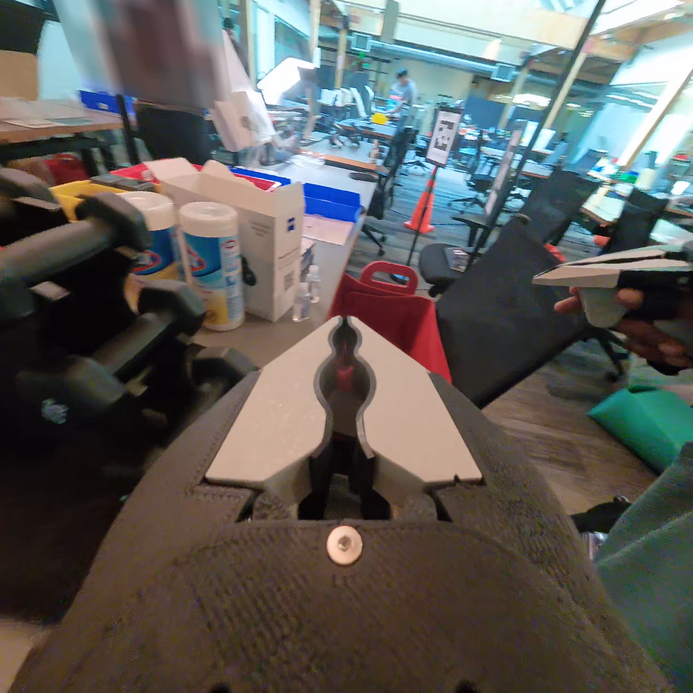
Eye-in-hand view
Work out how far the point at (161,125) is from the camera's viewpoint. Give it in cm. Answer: Approximately 162.0 cm.
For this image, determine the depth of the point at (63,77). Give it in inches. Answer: Roughly 167.3 in.
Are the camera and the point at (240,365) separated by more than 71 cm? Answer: no
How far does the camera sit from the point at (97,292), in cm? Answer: The depth is 25.6 cm.
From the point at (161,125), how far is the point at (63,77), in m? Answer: 4.884 m or so.
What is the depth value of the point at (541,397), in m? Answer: Its depth is about 1.706 m.
